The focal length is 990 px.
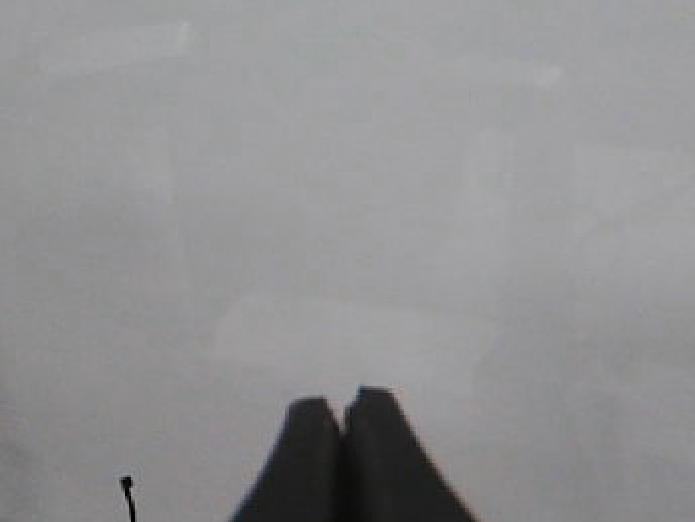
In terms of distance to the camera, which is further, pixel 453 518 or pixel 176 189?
pixel 176 189

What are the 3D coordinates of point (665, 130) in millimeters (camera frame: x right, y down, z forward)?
(66, -27, 205)

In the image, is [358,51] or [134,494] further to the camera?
[134,494]

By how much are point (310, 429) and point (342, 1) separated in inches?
5.90

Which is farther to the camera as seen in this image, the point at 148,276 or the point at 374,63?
the point at 148,276

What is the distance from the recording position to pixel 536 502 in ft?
0.860

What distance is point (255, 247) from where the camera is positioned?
10.89 inches

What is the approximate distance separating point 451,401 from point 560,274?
0.167 ft

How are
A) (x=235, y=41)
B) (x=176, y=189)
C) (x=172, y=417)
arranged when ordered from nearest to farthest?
(x=235, y=41), (x=176, y=189), (x=172, y=417)

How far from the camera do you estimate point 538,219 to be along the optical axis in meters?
0.228

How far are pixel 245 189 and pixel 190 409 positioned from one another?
0.085m

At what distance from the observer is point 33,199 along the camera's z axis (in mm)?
317

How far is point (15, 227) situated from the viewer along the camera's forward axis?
0.328 m

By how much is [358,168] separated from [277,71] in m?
0.032

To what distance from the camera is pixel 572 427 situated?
0.247 meters

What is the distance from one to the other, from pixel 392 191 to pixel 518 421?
67 mm

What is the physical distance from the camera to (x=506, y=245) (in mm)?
236

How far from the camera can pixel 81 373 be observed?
339 mm

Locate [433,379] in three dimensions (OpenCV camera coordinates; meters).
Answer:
(0.023, 0.031, 0.263)

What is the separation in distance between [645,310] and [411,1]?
0.088m

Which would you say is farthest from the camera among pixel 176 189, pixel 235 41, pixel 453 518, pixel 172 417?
pixel 172 417

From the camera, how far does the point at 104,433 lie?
0.347 m

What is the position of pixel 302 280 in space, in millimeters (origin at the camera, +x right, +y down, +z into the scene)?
(-12, 5, 272)
